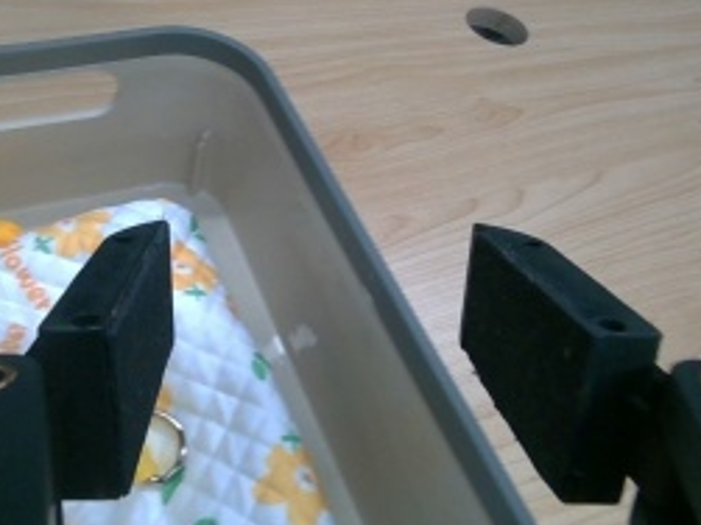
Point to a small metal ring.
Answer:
[166, 445]

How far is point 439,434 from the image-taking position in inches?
6.99

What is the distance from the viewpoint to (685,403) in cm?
6.8

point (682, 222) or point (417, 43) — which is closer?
point (682, 222)

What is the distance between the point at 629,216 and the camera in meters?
0.381

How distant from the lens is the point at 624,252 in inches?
14.24

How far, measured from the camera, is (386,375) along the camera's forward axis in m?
0.196

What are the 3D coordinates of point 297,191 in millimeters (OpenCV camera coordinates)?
(-20, -27, 227)

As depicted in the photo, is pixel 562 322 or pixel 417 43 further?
pixel 417 43

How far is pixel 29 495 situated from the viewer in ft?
0.158

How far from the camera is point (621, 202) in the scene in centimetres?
38.8

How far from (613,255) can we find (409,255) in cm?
12.1

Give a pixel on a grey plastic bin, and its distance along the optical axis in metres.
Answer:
(328, 196), 0.210 metres

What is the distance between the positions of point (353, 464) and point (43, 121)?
186 mm

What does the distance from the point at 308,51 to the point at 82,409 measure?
0.364 meters

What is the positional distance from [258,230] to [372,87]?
16.8 centimetres

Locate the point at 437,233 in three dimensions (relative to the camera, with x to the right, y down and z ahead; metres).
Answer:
(0.045, -0.016, 0.333)

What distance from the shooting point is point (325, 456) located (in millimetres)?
243

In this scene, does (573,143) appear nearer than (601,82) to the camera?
Yes
